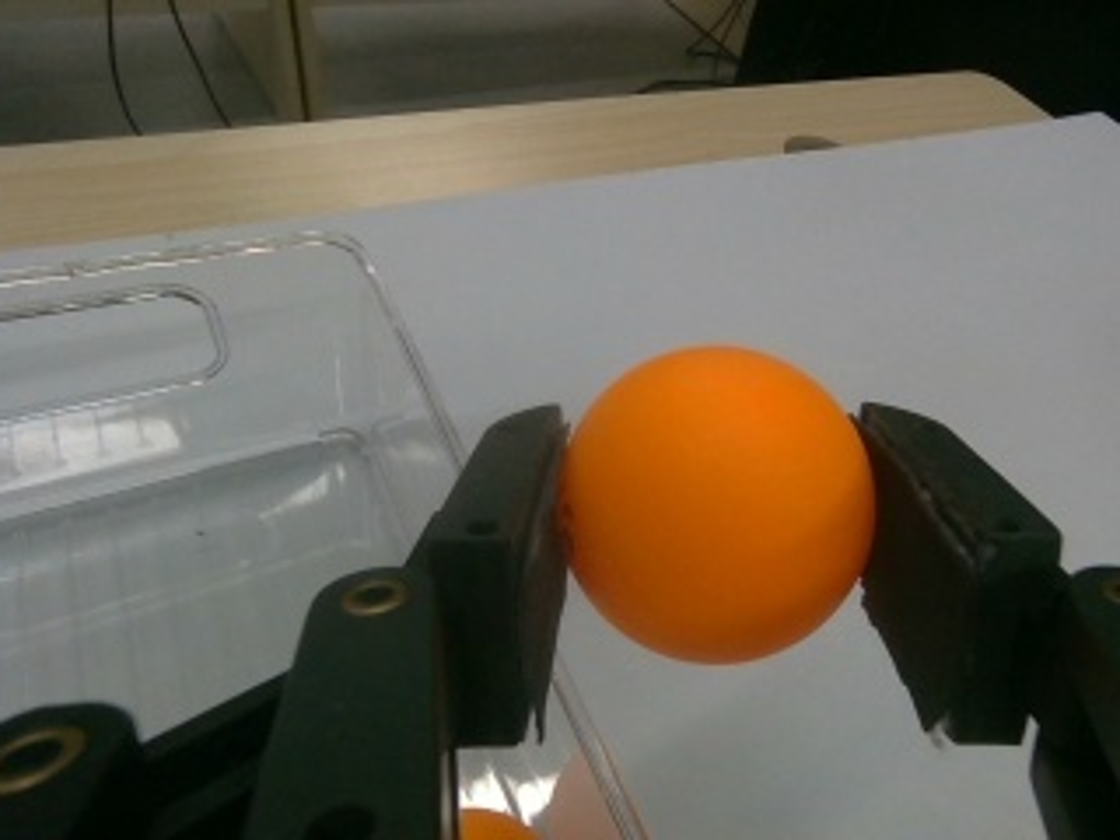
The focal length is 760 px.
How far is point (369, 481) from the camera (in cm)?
23.2
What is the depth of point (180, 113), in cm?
141.6
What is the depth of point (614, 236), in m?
0.336
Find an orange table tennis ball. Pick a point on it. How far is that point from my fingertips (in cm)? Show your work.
Where the fingertips would meet: pixel (702, 470), depth ≈ 11.4 cm
Orange table tennis ball: pixel (715, 488), depth ≈ 7.3 cm
Ahead = object depth - fingertip depth = 7.3 - 11.4 = -4.1 cm
Right of the fingertips ≈ -0.2 cm
Down from the fingertips ≈ -0.1 cm
Straight-line distance = √(ahead² + right² + down²) = √((-4.1)² + (-0.2)² + (-0.1)²) = 4.1 cm
